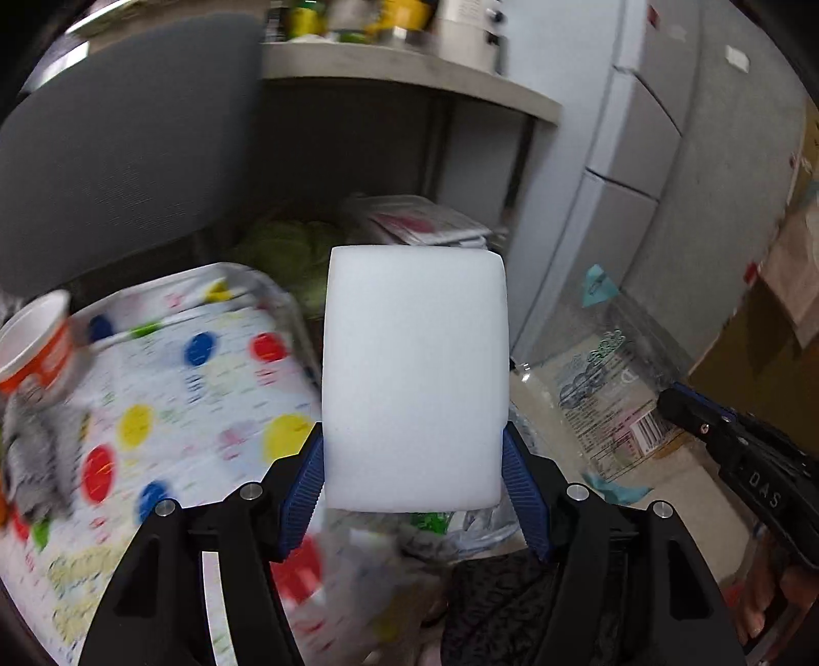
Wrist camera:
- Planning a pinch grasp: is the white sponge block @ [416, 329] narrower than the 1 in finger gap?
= Nope
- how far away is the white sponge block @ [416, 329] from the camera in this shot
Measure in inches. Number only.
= 4.3
